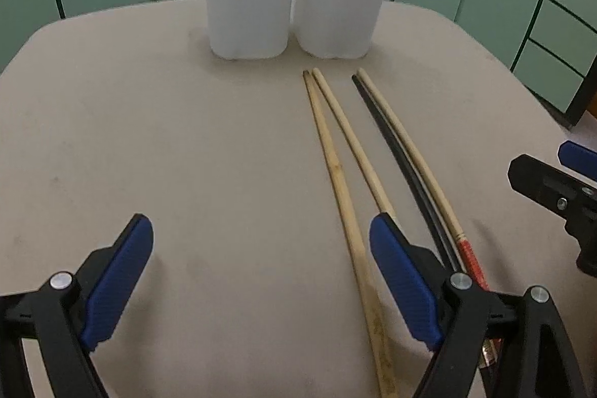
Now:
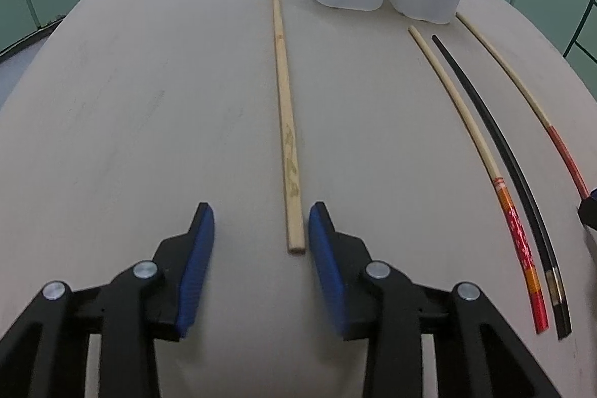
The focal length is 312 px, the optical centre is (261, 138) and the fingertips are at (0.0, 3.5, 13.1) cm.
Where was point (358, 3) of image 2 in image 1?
[258, 51]
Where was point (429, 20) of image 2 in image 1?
[340, 56]
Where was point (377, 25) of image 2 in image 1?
[278, 72]
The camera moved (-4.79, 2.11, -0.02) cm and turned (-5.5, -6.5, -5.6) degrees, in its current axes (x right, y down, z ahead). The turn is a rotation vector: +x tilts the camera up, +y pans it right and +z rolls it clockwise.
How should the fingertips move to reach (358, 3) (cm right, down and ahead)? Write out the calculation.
Same point in image 1: (258, 51)
Lens distortion: too large to triangulate
Depth by eye ≈ 23.9 cm
Right of the camera ≈ 8.2 cm
Down from the camera ≈ -11.5 cm
Offset = (right, down, depth) - fingertips = (8.2, -11.5, 23.9) - (0.0, 3.5, 13.1) = (8.2, -15.0, 10.8) cm
Would closing now pinch that exact spot? no
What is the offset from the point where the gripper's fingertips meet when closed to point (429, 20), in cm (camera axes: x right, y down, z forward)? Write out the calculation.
Same point in image 1: (340, 56)
Lens distortion: too large to triangulate
Depth by eye ≈ 24.1 cm
Right of the camera ≈ 15.3 cm
Down from the camera ≈ -10.8 cm
Offset = (right, down, depth) - fingertips = (15.3, -10.8, 24.1) - (0.0, 3.5, 13.1) = (15.3, -14.3, 11.0) cm
Would closing now pinch that exact spot? no
